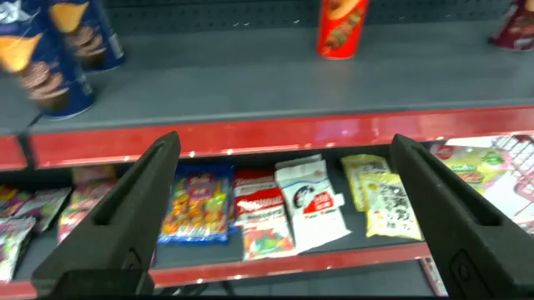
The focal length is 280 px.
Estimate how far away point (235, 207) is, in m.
0.696
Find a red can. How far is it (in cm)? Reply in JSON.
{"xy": [344, 12], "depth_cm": 40.4}
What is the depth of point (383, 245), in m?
0.664
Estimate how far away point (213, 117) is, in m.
0.344
